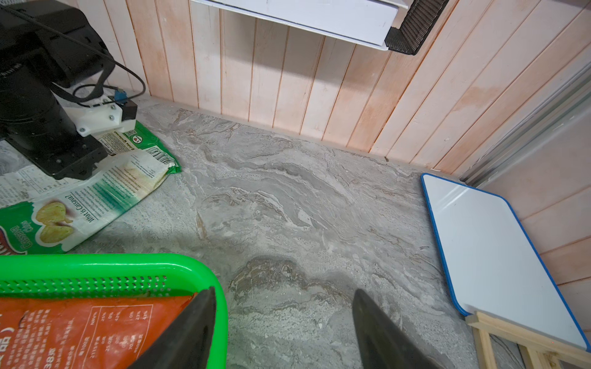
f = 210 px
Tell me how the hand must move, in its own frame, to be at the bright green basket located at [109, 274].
7.0 in to the left / 3.4 in down / 3.3 in forward.

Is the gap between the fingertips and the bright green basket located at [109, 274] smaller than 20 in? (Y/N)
Y.

